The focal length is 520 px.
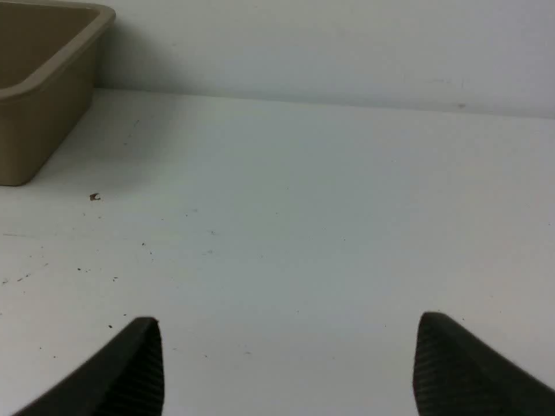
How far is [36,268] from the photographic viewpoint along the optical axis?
13.77 inches

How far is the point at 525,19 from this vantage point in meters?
0.550

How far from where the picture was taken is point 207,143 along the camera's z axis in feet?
1.658

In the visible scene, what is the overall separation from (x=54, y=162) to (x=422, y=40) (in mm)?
391

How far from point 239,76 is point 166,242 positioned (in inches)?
10.90

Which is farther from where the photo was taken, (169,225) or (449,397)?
(169,225)

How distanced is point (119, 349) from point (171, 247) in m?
0.284

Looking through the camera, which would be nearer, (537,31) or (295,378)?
(295,378)

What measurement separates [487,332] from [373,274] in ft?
0.264

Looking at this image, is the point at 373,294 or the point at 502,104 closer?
the point at 373,294

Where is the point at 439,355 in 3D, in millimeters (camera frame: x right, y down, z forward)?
(32, 29, 104)

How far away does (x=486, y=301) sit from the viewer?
35.3cm

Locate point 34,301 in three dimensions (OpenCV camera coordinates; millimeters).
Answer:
(-151, 59, 326)

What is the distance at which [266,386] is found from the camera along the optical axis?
0.287m

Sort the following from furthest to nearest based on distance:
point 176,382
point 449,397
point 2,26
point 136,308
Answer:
point 2,26, point 136,308, point 176,382, point 449,397

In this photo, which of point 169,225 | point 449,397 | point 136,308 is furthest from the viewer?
point 169,225

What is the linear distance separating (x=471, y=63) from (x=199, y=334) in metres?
0.440

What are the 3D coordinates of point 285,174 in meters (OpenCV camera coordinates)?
(0.007, -0.030, 0.468)

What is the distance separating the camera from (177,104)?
1.878 feet

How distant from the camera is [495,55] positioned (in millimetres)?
574

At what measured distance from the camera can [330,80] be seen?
0.594m

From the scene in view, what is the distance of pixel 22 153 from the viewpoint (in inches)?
15.90

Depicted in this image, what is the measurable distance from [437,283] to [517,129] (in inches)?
11.59
